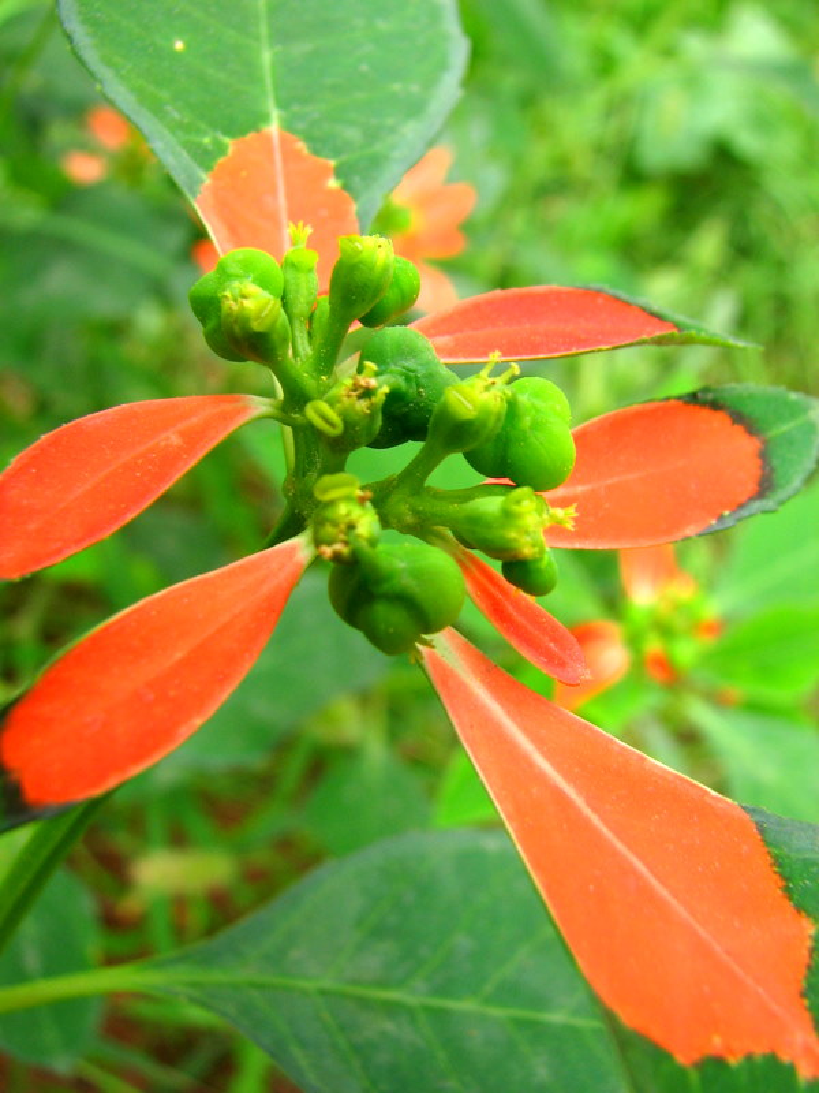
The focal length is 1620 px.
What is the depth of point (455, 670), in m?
0.069
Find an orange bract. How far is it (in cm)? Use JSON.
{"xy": [657, 476], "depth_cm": 7.6}
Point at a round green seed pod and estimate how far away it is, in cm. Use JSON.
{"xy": [397, 593], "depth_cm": 6.4}
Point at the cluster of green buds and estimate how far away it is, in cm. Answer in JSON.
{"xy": [388, 410], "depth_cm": 6.9}
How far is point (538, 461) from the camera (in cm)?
6.8
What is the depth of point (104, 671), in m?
0.062
